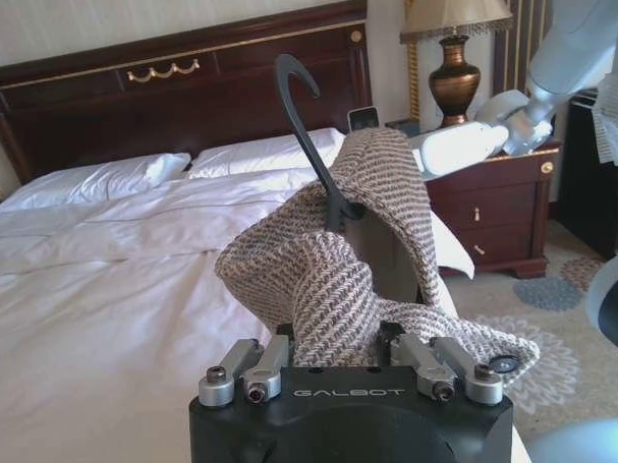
Operator: Going by depth from the camera, is the spot at pixel (265, 27) the nearer one relative to the spot at pixel (188, 373)? Yes or no?
Robot: No.
Operator: How far is the spot at pixel (43, 192) from where the picture was taken? I need it in centimeters. Reply in plain English.
Robot: The spot at pixel (43, 192) sits about 182 cm away.
Operator: Are the camera and the spot at pixel (192, 54) separated by more than 360 cm? Yes or no?
Robot: No.
Operator: i need the depth for the spot at pixel (326, 145)
I need it in centimeters. Reply in plain English.
Robot: Approximately 168 cm.
